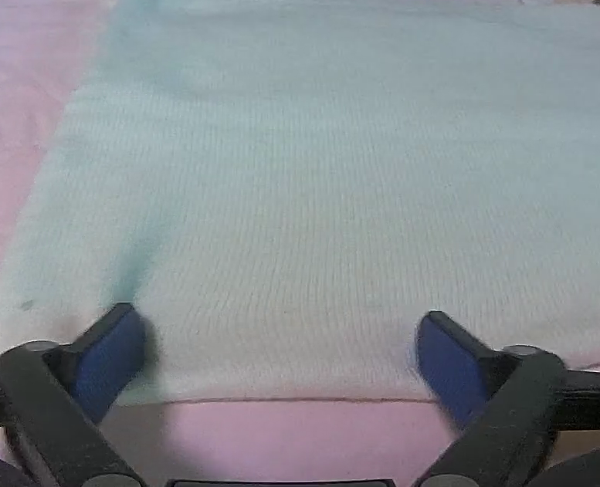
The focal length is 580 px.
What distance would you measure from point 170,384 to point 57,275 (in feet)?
0.164

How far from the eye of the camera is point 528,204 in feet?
0.639

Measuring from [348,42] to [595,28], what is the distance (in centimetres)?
18.5

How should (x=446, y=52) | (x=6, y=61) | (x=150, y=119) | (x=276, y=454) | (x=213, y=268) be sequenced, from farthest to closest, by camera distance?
1. (x=446, y=52)
2. (x=6, y=61)
3. (x=150, y=119)
4. (x=213, y=268)
5. (x=276, y=454)

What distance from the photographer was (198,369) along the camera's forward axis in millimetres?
139

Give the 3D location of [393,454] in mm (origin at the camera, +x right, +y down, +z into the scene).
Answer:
(22, 49, 128)

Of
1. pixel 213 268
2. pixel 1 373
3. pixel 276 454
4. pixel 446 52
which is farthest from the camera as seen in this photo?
pixel 446 52

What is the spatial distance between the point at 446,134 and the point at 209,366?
5.42 inches

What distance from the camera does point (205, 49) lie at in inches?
10.31

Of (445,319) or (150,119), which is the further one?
(150,119)

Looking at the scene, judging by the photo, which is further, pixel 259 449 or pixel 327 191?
pixel 327 191

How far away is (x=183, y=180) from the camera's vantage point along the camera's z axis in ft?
0.630

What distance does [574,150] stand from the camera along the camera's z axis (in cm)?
22.3

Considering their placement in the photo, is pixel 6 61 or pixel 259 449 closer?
pixel 259 449

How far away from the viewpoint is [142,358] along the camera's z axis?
138mm

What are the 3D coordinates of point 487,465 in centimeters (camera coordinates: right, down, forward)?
(2.4, 2.9, 6.9)

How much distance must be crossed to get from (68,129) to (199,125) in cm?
5.2

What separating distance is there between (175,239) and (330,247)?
4.7 cm

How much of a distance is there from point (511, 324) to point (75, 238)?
0.131 meters

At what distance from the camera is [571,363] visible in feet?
0.480

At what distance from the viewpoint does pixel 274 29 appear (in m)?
0.283

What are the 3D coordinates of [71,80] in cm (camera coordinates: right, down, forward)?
(-10.3, -7.2, 24.0)

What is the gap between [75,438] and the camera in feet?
0.242
